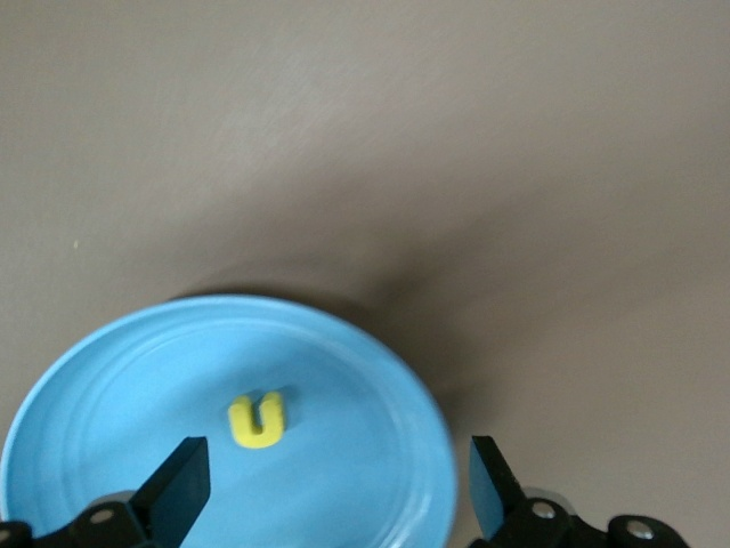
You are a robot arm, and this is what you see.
the surface at [260, 233] to the surface at [286, 178] dist - 3 cm
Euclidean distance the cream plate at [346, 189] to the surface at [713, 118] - not in the image
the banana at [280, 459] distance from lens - not visible
